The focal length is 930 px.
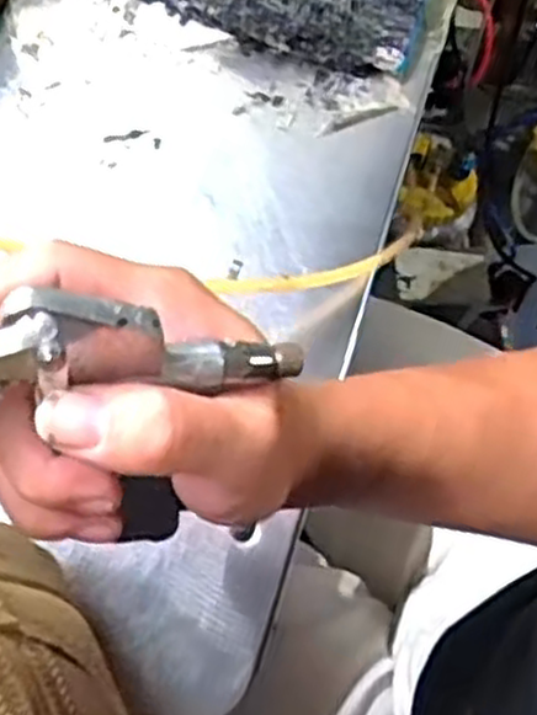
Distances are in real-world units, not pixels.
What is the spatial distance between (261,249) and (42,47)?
171 millimetres

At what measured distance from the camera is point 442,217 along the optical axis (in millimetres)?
1019

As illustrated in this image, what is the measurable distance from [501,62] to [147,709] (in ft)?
3.253

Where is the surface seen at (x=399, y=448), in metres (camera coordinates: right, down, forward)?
(0.044, 0.030, 0.319)

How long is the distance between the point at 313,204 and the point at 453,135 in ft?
2.729

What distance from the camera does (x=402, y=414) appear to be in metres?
0.321

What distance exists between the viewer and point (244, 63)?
1.635 feet

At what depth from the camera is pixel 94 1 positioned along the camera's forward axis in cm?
50.7

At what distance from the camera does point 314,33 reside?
1.594 ft

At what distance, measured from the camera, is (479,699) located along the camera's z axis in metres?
0.413

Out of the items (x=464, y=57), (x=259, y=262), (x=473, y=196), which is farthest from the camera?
(x=464, y=57)

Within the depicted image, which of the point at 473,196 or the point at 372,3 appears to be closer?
the point at 372,3

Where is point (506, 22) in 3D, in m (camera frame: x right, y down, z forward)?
(0.309, -0.431, 1.156)

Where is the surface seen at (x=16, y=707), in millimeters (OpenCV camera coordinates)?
(-72, 98, 278)

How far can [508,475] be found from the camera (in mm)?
339

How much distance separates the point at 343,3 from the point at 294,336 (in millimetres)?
194

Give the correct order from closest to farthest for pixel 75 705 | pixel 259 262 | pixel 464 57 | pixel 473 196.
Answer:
pixel 75 705
pixel 259 262
pixel 473 196
pixel 464 57

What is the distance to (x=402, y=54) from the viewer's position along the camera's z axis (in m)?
0.496

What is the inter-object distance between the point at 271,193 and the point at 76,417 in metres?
0.268

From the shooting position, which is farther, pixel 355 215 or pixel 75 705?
pixel 355 215

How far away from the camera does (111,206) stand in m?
0.468

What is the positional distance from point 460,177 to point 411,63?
53.2 cm

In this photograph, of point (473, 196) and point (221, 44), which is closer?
point (221, 44)
